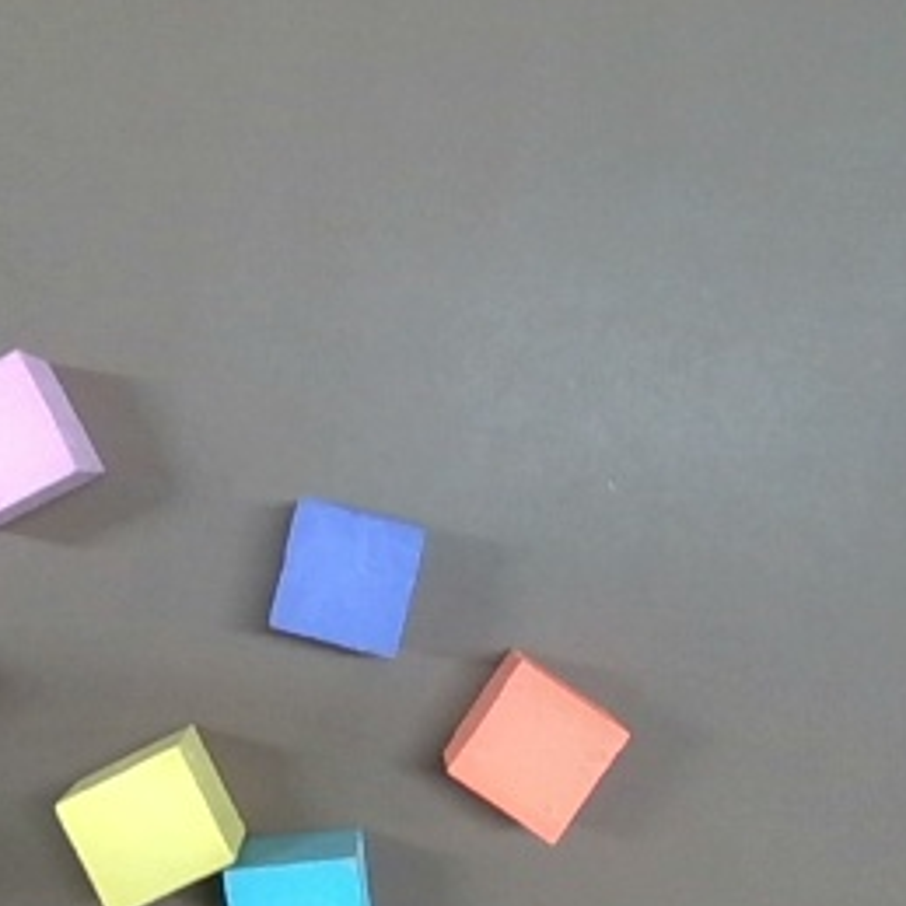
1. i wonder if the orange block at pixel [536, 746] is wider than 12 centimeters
no
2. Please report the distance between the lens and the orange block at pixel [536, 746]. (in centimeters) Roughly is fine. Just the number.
60
